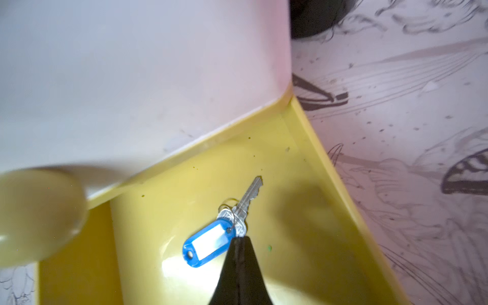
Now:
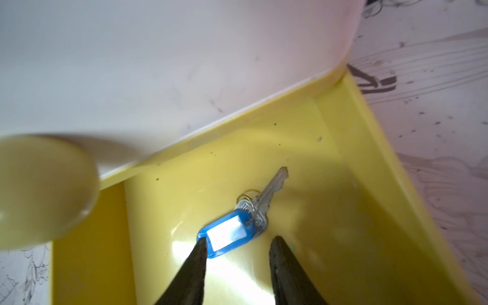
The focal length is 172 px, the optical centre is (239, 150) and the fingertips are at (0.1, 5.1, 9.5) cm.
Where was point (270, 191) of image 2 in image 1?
[247, 199]
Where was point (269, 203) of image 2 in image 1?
[247, 210]
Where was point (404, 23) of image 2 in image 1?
[351, 47]
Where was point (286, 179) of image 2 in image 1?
[261, 187]
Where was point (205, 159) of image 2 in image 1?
[187, 174]
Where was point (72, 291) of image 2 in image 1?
out of view
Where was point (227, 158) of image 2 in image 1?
[208, 171]
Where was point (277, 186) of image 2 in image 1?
[254, 193]
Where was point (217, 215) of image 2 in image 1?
[201, 225]
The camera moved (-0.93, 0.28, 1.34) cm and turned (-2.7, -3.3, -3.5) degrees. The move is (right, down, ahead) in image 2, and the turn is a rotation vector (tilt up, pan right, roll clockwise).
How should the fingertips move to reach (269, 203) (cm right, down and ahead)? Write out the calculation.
Match in image 1: (247, 210)
Lens distortion: small
With the camera's turn undone = (247, 210) rotated by (2.7, 3.3, 3.5) degrees = (253, 202)
Disparity in x = 253 - 269 = -16 px
Pixels from centre = 253 - 239 = 14 px
Depth = (focal length * move right - pixels from centre * move ahead) / disparity = (172 * (-0.93) - 14 * 1.34) / (-16) = (-159.96 - 18.76) / (-16) = -178.72 / (-16) = 11.2 cm
Right of the camera ≈ 1.9 cm
Down from the camera ≈ 3.3 cm
From the fingertips = (right, down, depth) - fingertips = (1.9, 3.3, 11.2) - (0.1, 5.1, 9.5) = (1.8, -1.8, 1.7) cm
Would closing now pinch that exact spot? no
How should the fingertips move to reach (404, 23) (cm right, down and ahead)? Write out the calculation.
Match in image 1: (351, 47)
Lens distortion: small
With the camera's turn undone = (351, 47) rotated by (2.7, 3.3, 3.5) degrees = (376, 39)
Disparity in x = 376 - 404 = -28 px
Pixels from centre = 376 - 239 = 137 px
Depth = (focal length * move right - pixels from centre * move ahead) / disparity = (172 * (-0.93) - 137 * 1.34) / (-28) = (-159.96 - 183.58) / (-28) = -343.54 / (-28) = 12.3 cm
Right of the camera ≈ 11.9 cm
Down from the camera ≈ -8.5 cm
From the fingertips = (right, down, depth) - fingertips = (11.9, -8.5, 12.3) - (0.1, 5.1, 9.5) = (11.8, -13.6, 2.8) cm
Would closing now pinch that exact spot? no
